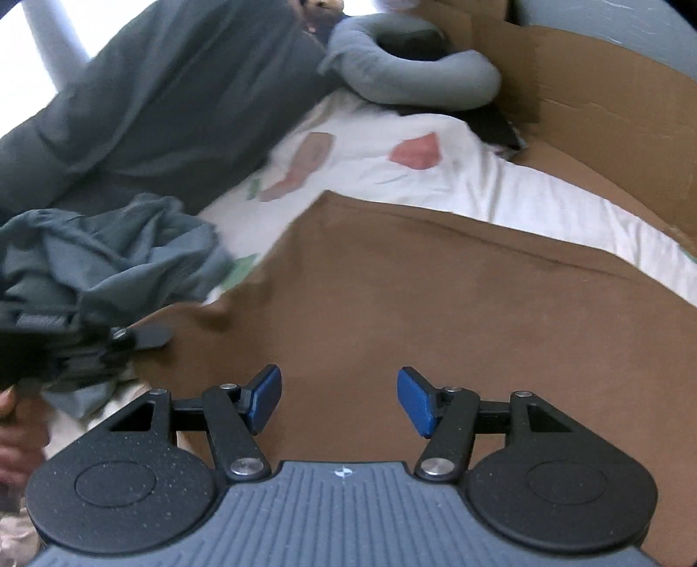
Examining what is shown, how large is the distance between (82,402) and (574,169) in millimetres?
788

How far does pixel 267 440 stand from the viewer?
0.818ft

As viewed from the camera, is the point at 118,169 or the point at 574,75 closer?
the point at 574,75

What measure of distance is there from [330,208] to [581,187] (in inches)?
14.36

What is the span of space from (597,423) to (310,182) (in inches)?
17.72

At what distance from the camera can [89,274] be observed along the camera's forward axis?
0.319m

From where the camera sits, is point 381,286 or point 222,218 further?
point 222,218

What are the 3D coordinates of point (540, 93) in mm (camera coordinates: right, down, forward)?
(328, -338, 389)

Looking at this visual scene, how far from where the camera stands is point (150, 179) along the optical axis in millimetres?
449

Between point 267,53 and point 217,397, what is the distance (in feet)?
1.811

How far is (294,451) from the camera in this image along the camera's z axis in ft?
0.782

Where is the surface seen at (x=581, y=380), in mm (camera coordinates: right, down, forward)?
(186, 66, 198)

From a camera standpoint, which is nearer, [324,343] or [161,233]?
[324,343]

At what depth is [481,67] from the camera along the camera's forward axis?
1.257 ft

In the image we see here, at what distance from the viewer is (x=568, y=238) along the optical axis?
0.935 ft

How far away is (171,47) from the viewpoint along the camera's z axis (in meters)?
0.342

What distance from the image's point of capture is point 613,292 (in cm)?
22.0
